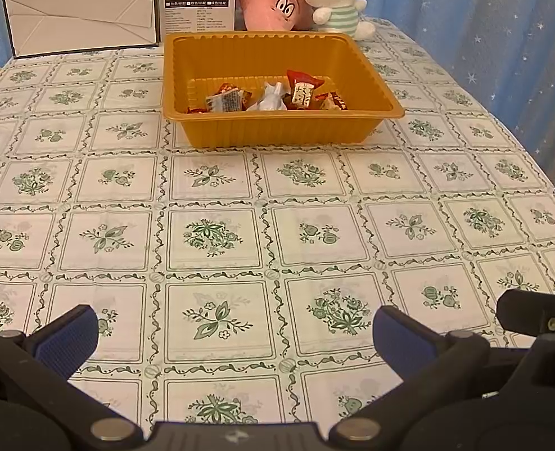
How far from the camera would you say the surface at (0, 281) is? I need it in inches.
12.6 in.
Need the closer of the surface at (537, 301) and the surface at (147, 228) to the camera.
The surface at (537, 301).
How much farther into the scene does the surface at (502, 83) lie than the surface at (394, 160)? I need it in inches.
19.0 in.
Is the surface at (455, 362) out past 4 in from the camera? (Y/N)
N.
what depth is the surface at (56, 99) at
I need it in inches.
20.4 in.
